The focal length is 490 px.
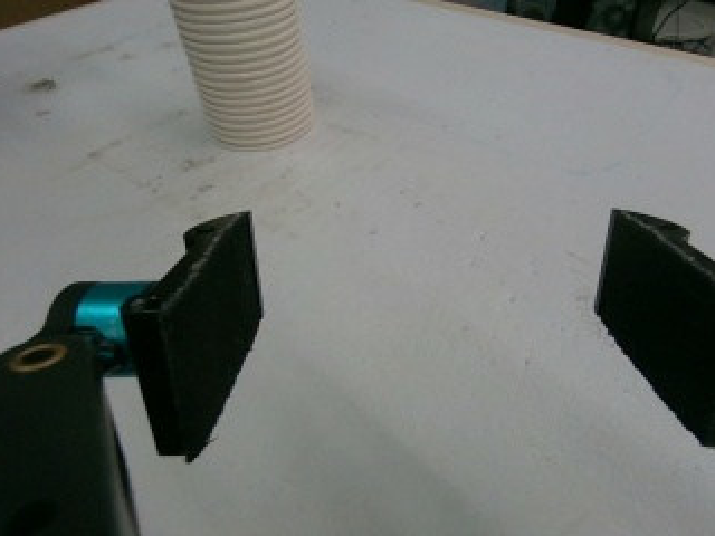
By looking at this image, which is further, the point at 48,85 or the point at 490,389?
the point at 48,85

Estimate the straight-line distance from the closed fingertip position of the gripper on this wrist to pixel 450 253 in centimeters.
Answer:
13.1

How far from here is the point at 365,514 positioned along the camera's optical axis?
0.157 m

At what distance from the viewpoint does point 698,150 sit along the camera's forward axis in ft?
0.928

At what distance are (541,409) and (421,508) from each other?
0.188 ft

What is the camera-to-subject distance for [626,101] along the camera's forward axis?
0.331 metres

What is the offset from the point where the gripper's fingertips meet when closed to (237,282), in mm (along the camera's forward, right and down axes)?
(-9, -41, -3)

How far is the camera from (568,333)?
0.198 m

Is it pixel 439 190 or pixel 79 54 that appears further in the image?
pixel 79 54

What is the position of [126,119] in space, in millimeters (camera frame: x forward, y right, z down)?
(366, -168, -109)

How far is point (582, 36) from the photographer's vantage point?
418 millimetres

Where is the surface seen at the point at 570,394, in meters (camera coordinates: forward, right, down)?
(0.179, 0.081, 0.048)

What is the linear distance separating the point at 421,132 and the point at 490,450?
218 mm

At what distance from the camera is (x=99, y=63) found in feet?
1.462

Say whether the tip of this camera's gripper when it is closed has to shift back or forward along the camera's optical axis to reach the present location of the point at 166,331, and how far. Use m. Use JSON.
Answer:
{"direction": "back", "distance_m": 0.040}

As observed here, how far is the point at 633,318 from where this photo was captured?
97mm

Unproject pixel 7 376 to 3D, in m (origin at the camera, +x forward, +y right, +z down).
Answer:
(0.065, -0.044, 0.014)

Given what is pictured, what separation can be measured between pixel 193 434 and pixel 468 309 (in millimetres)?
154

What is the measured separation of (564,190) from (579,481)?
16.3 centimetres

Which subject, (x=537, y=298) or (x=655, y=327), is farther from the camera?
(x=537, y=298)

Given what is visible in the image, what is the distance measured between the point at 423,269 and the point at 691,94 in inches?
10.33

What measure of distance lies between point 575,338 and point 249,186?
19.8 centimetres

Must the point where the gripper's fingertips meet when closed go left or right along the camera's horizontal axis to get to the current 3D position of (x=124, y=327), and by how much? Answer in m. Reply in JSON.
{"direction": "left", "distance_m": 0.050}

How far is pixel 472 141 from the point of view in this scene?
30.8cm

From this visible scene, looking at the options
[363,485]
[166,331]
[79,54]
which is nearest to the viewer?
[166,331]

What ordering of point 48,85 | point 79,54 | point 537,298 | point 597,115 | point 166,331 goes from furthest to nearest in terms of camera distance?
1. point 79,54
2. point 48,85
3. point 597,115
4. point 537,298
5. point 166,331

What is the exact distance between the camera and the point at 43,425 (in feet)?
0.184
